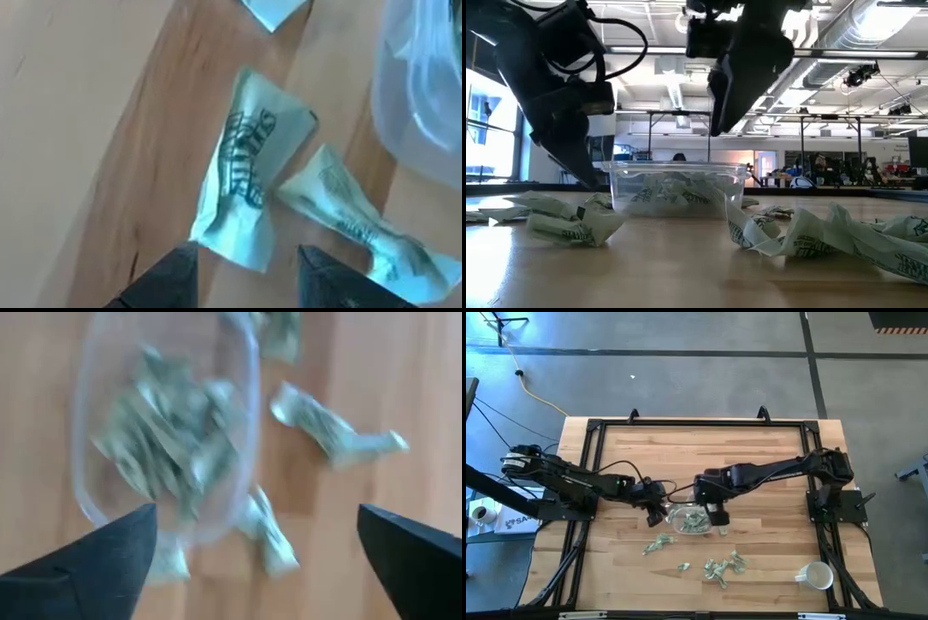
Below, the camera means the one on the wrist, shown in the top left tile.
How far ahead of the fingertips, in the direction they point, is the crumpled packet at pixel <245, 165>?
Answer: 26 millimetres.
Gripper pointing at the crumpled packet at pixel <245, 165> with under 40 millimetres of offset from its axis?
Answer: Yes.
